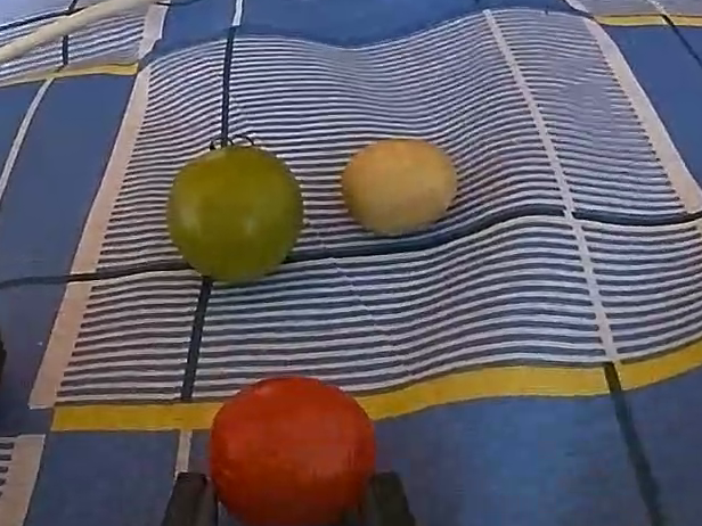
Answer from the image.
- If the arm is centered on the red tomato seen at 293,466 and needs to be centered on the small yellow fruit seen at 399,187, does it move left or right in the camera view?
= right
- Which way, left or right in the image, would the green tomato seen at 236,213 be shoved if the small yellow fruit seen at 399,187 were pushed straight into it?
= left
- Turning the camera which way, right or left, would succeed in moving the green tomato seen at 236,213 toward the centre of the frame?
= left
